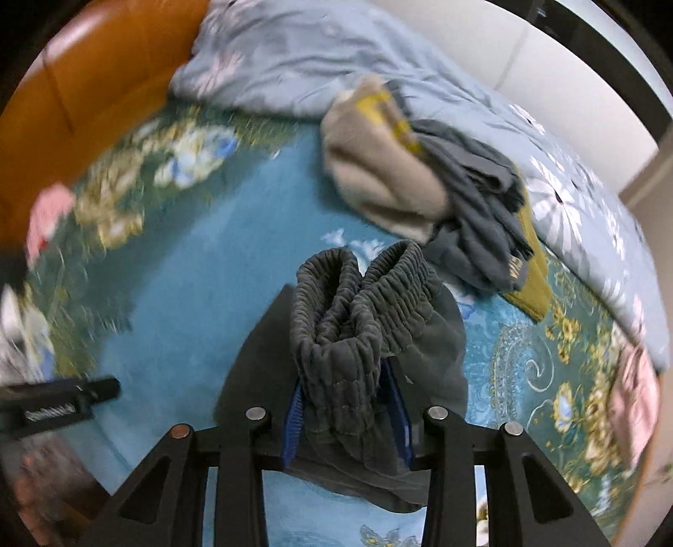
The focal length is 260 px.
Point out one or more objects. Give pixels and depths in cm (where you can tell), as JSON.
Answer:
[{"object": "grey garment", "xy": [480, 197], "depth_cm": 29.5}, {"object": "light blue quilt", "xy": [336, 55]}, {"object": "elastic waistband", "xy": [361, 303]}, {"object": "blue floral bedspread", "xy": [189, 269], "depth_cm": 31.5}]

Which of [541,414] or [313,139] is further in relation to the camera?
[313,139]

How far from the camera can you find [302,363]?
0.300 ft

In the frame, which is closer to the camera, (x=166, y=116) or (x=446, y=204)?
(x=446, y=204)

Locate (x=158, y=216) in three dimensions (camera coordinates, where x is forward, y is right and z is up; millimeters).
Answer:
(341, -306, 132)

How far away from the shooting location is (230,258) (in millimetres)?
331

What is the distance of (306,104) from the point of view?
0.460 metres

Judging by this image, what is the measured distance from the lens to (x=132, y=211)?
33.7 cm

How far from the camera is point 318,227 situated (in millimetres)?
369

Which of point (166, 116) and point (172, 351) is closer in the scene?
point (172, 351)

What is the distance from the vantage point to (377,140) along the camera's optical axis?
0.310 metres

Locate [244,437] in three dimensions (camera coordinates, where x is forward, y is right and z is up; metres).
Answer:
(0.064, -0.029, -0.042)

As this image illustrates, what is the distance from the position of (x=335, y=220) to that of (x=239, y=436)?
34.9 centimetres

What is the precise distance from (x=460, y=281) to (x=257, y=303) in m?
0.291

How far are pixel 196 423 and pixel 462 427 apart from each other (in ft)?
0.948

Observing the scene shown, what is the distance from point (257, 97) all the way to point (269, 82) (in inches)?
2.09

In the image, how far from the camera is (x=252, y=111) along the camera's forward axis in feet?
1.548

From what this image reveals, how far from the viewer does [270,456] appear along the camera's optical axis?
6.3 centimetres
